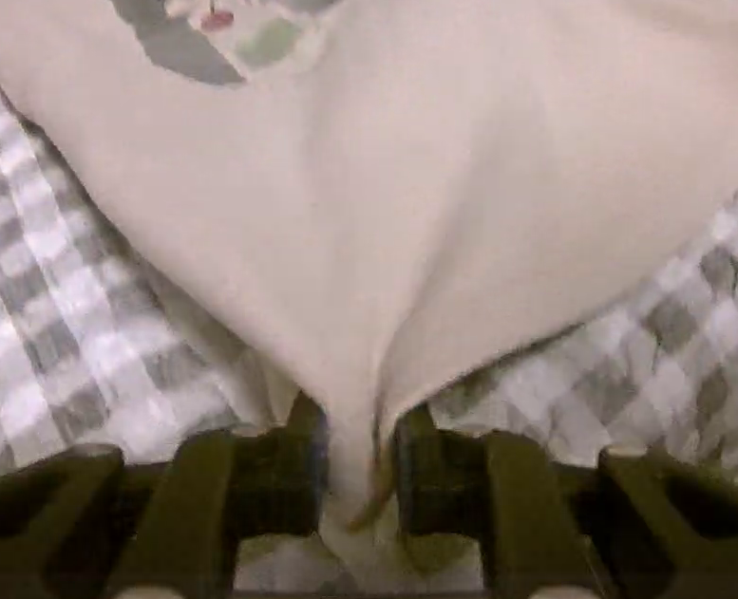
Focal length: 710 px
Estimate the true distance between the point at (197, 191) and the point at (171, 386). Estimated: 6.3 centimeters.
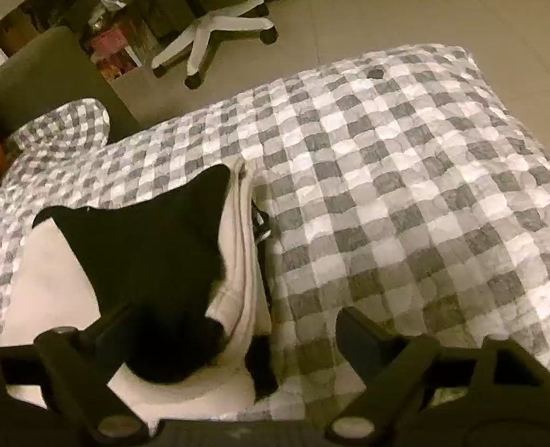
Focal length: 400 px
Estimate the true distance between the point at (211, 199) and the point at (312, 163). Estimated: 9.2 centimeters.
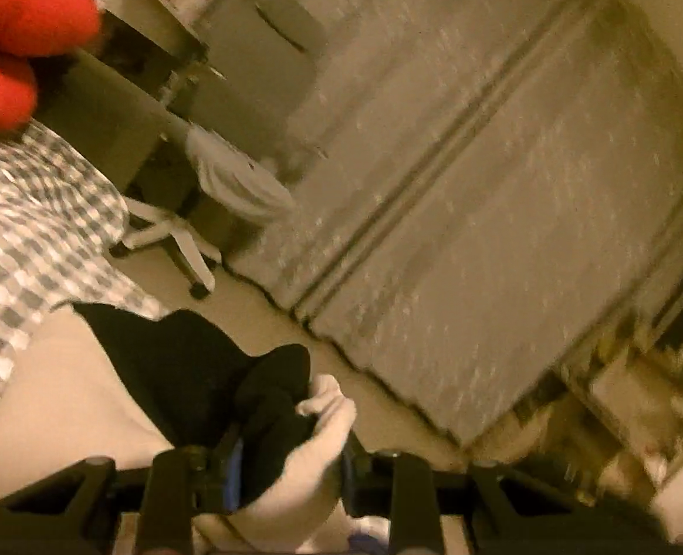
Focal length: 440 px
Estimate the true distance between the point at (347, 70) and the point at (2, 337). Estimated: 171.3 centimeters.
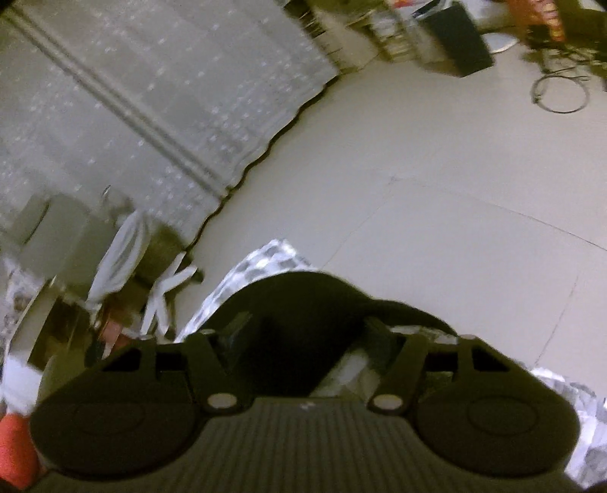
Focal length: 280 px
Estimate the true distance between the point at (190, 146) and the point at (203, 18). Estimated: 80.3 centimeters.
